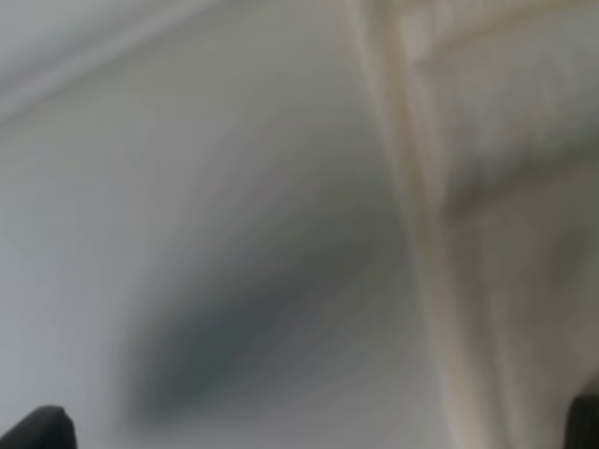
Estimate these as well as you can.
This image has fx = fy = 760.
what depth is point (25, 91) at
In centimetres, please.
11.5

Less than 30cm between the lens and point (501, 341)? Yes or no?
yes

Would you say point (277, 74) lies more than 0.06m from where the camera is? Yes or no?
yes

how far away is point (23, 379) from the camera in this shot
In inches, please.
4.9

